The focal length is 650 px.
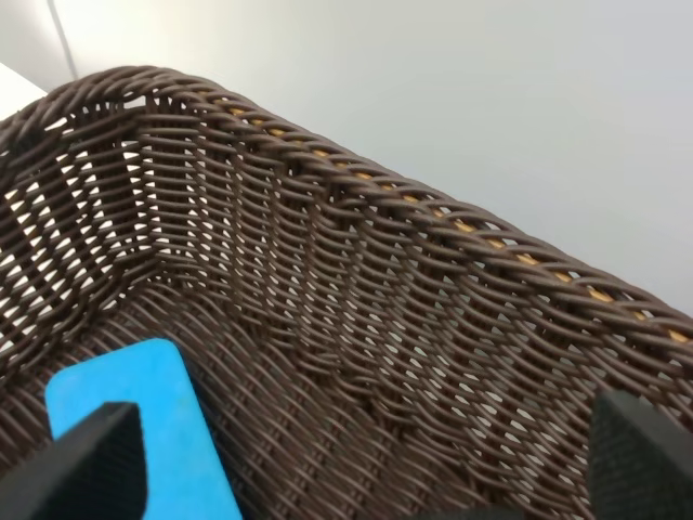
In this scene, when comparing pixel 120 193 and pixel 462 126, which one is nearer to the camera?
pixel 120 193

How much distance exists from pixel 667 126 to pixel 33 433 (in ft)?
0.881

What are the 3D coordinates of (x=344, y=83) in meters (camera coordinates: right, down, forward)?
(0.000, -0.093, 0.337)

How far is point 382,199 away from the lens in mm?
213

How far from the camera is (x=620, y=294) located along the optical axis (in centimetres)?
19.5

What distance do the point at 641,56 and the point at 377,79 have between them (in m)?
0.122

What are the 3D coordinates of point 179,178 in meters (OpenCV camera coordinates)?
(-0.065, -0.034, 0.256)

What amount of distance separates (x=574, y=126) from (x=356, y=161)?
11.5cm

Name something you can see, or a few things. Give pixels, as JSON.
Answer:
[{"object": "blue eraser", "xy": [146, 424]}]

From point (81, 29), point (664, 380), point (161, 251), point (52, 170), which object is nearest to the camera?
point (664, 380)

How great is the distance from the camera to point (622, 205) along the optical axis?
29.2 cm

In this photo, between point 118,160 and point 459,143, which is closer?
point 118,160

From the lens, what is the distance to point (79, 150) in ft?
0.772

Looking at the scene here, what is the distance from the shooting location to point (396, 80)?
0.318 meters

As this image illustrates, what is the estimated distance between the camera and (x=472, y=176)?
32.4 centimetres

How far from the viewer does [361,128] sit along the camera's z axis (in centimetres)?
34.7

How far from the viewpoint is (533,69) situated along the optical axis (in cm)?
27.7

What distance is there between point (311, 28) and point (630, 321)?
219 millimetres
